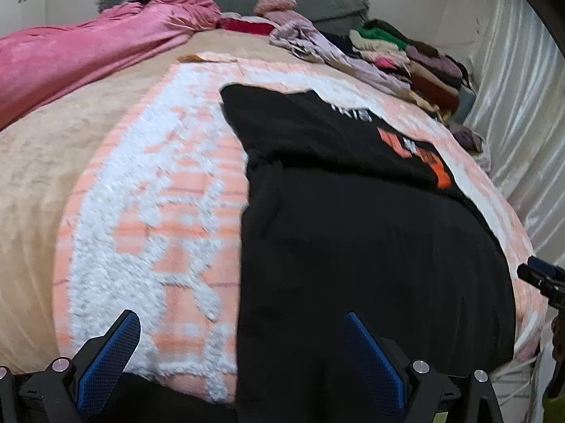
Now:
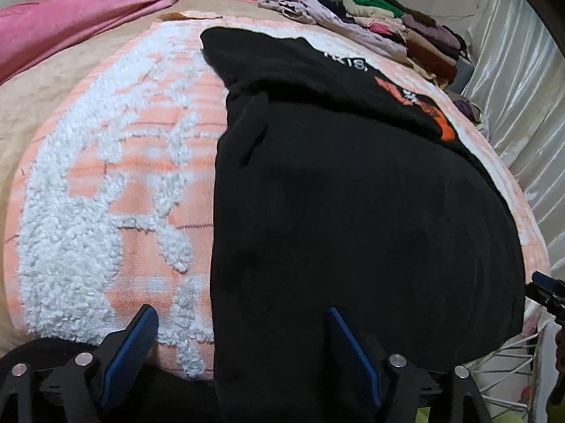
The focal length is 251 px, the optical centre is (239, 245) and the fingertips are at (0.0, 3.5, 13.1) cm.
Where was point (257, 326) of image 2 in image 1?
[269, 362]
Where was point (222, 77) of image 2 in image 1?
[241, 139]
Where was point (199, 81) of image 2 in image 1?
[220, 143]
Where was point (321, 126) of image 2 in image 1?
[326, 194]
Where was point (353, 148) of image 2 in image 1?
[352, 214]
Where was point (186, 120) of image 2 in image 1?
[212, 188]
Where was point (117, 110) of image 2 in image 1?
[151, 172]
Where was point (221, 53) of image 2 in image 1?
[239, 114]
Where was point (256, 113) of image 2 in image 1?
[272, 186]
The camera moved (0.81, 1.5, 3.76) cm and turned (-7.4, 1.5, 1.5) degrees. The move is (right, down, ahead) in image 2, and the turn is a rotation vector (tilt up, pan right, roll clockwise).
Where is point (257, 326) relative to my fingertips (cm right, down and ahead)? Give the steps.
Same point in image 1: (269, 362)
Lens distortion: small
Corrected for the turn = (269, 362) rotated by (7.4, -1.5, -1.5) degrees = (264, 324)
Disparity in x = 264 − 257 = 7 px, too small to triangulate
Depth by eye ≈ 10.5 cm
Right of the camera = (x − centre x) × depth ÷ focal length = (257 − 239) × 10.5 ÷ 251 = 0.8 cm
Down from the camera = (y − centre y) × depth ÷ focal length = (326 − 245) × 10.5 ÷ 251 = 3.4 cm
From the fingertips = (right, down, depth) − fingertips = (0.8, 3.4, 10.5) − (0.0, 3.5, 13.1) = (0.8, -0.1, -2.6) cm
Would the fingertips close on that exact spot? yes
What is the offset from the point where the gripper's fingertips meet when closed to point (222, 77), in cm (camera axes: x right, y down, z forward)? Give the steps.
Same point in image 1: (241, 139)
Lens distortion: too large to triangulate
Depth by eye ≈ 20.3 cm
Right of the camera ≈ -1.7 cm
Down from the camera ≈ -16.3 cm
From the fingertips = (right, down, depth) − fingertips = (-1.7, -16.3, 20.3) − (0.0, 3.5, 13.1) = (-1.7, -19.8, 7.2) cm
Would the fingertips close on that exact spot? no
